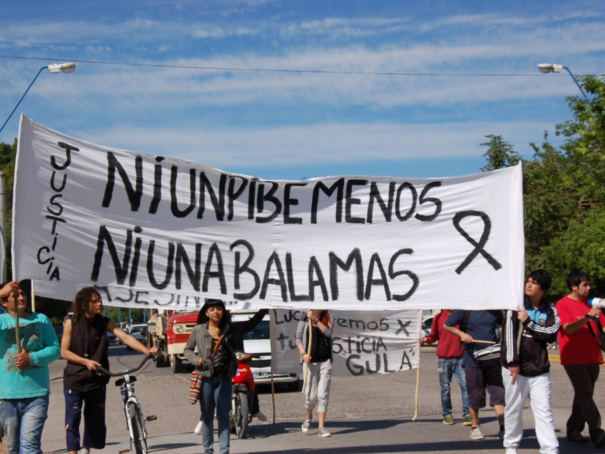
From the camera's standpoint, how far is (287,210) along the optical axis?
25.1 feet

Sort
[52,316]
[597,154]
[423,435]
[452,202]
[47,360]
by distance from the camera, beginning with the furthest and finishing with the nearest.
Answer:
[52,316] → [597,154] → [423,435] → [452,202] → [47,360]

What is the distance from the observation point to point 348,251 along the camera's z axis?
7682 millimetres

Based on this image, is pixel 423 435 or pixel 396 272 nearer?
pixel 396 272

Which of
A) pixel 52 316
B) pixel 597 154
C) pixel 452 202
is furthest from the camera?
pixel 52 316

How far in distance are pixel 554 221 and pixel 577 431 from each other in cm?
3067

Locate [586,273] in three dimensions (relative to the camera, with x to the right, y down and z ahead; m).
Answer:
(3.21, 0.53, 8.22)

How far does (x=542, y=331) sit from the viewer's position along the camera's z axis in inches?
284

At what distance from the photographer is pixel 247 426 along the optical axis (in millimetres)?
9808

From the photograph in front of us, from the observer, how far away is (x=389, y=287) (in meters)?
7.59

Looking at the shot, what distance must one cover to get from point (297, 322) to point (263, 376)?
529cm

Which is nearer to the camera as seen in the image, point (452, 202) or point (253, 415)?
point (452, 202)

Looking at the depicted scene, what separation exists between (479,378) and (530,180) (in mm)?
32379

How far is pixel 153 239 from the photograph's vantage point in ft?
24.0

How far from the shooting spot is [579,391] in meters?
8.19

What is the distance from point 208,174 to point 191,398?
7.50 feet

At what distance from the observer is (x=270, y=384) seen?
16987 mm

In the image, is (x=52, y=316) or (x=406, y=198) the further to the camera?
(x=52, y=316)

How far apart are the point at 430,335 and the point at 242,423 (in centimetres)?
300

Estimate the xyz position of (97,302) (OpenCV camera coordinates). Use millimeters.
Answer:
(-1949, 714, 6949)

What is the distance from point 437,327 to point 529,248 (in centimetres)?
2939

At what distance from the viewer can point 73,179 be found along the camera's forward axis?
713 cm

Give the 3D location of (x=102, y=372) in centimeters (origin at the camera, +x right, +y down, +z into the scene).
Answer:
(-189, 137, 689)
